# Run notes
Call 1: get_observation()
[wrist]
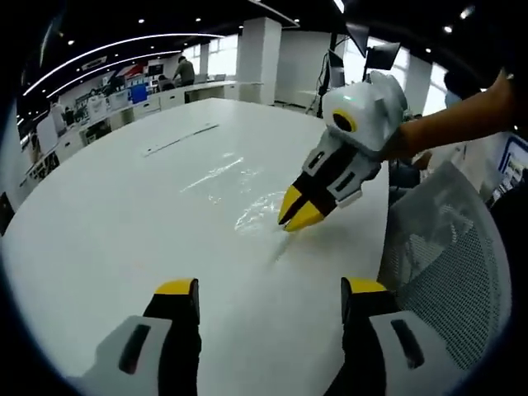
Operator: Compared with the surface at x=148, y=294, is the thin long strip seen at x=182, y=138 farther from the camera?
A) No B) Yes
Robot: B
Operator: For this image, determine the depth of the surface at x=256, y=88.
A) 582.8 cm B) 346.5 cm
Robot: B
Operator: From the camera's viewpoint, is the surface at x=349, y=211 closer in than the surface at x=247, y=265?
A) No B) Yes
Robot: A
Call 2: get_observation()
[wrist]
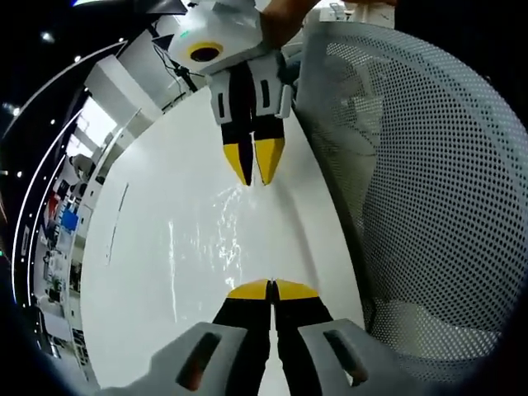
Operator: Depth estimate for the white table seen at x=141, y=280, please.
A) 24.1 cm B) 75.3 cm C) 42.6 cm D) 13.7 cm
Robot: A
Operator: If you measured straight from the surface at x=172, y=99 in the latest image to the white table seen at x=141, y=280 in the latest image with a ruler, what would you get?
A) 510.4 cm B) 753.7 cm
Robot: A
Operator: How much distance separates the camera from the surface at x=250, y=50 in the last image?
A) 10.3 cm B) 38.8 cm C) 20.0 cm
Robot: A
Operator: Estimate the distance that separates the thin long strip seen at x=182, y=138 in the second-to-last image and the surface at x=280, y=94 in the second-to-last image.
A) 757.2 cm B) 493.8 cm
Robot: B
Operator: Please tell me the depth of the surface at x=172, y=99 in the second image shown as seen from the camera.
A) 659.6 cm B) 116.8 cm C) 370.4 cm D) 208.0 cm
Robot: C
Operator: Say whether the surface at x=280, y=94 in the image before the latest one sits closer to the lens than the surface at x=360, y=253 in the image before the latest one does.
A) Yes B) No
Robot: B
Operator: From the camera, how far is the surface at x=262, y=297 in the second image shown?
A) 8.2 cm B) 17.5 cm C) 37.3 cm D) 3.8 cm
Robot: A
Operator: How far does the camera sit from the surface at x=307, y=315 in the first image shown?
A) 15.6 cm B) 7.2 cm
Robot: A
